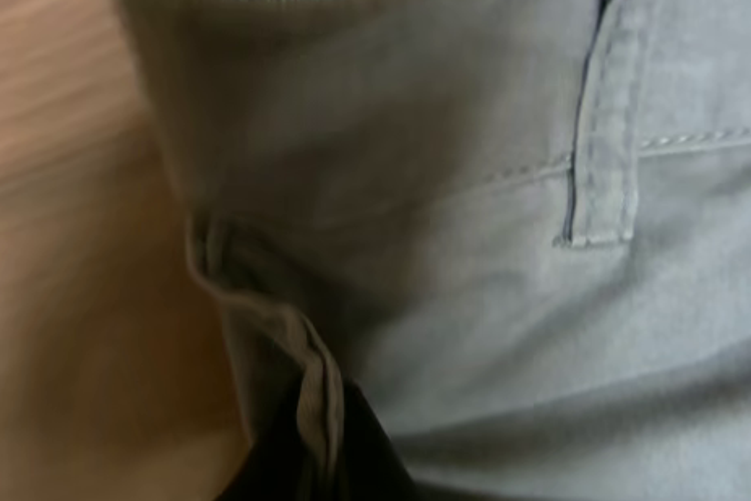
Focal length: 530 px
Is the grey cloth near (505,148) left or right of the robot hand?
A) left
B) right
B) right
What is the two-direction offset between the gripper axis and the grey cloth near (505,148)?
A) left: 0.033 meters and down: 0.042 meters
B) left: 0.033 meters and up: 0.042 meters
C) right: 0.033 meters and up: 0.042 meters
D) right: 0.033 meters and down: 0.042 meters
C) right: 0.033 meters and up: 0.042 meters
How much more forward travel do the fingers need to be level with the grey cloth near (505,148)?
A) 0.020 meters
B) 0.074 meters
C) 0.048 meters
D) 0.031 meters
A) 0.020 meters
